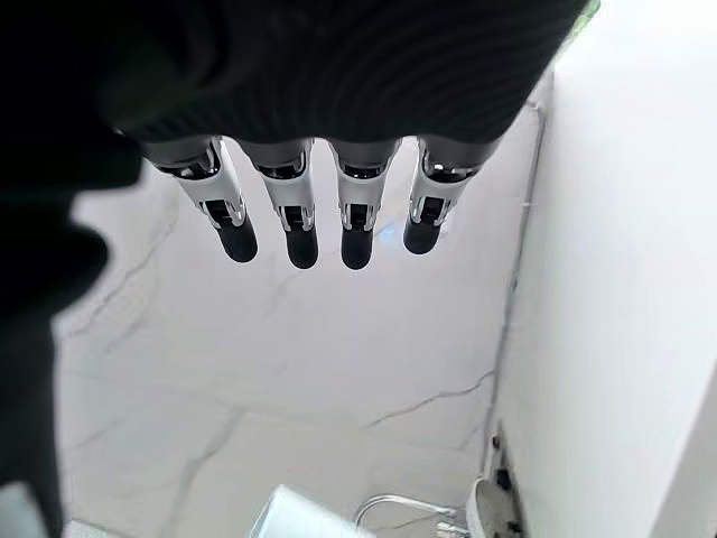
The estimated depth of point column 467, row 132 from the camera is 0.07 m.
The distance from the camera to point column 134, row 418 is 0.85 m.
Of the pair point column 604, row 441 and point column 701, row 226, the one farther out is point column 604, row 441.
Of the two, point column 306, row 185 and point column 366, row 283, the one nearest the camera is point column 306, row 185.
From the viewpoint of this photo, point column 300, row 156 is 0.10 m away.
The segment joining point column 306, row 185 and point column 300, row 156 has a length of 0.03 m.
